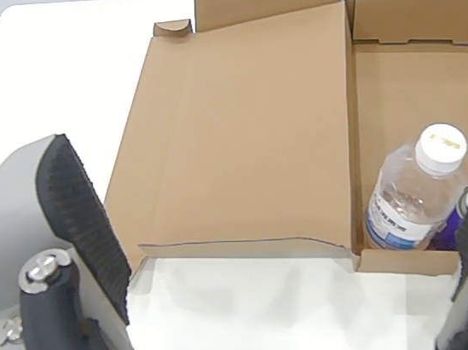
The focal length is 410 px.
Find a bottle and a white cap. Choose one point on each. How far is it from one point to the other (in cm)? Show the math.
Bottle: at (419, 185), depth ≈ 28.8 cm
White cap: at (442, 144), depth ≈ 26.3 cm
Difference in the image plane ≈ 2.9 cm
Depth difference = 28.8 − 26.3 = 2.5 cm
Straight-line distance = √(difference in the image plane² + depth difference²) = √(2.9² + 2.5²) = 3.8 cm
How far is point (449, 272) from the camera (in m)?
0.383
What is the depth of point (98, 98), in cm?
52.9
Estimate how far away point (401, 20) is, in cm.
50.8
